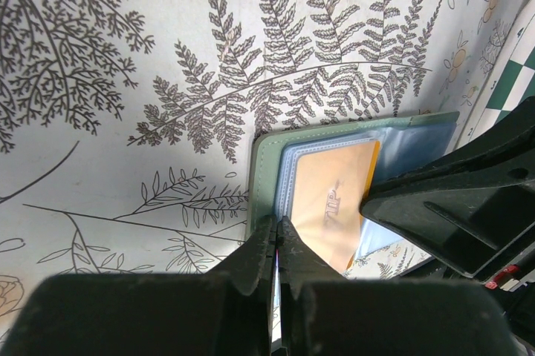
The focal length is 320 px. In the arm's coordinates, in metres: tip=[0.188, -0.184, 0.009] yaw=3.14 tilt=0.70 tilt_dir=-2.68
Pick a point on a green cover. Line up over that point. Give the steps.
Green cover: at (270, 144)
Going straight down, the gripper lands at: (269, 216)
Offset right in the image ≈ -0.001 m
Offset up in the image ≈ 0.040 m
Image right, in the arm's axes = (cos(yaw), sin(yaw)) = (cos(3.14), sin(3.14)) = (-1.000, 0.002)
Image up, in the arm's axes = (-sin(yaw), cos(yaw)) = (-0.002, -1.000)
Move = offset right * image right + offset up * image up = -0.001 * (-1.000, 0.002) + 0.040 * (-0.002, -1.000) = (0.001, -0.040) m
Goal = tip + move = (0.188, -0.184) + (0.001, -0.040) = (0.189, -0.224) m
Length of the move = sqrt(0.001^2 + (-0.040)^2) = 0.040 m
Lined up before moving (within 0.02 m)? 0.040 >= 0.02, so no
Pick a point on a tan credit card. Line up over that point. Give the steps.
Tan credit card: at (334, 170)
Going straight down, the gripper lands at: (269, 216)
Offset right in the image ≈ 0.033 m
Offset up in the image ≈ 0.017 m
Image right, in the arm's axes = (cos(yaw), sin(yaw)) = (cos(3.14), sin(3.14)) = (-1.000, 0.002)
Image up, in the arm's axes = (-sin(yaw), cos(yaw)) = (-0.002, -1.000)
Move = offset right * image right + offset up * image up = 0.033 * (-1.000, 0.002) + 0.017 * (-0.002, -1.000) = (-0.033, -0.017) m
Goal = tip + move = (0.188, -0.184) + (-0.033, -0.017) = (0.155, -0.201) m
Length of the move = sqrt((-0.033)^2 + (-0.017)^2) = 0.037 m
Lined up before moving (within 0.02 m)? 0.037 >= 0.02, so no
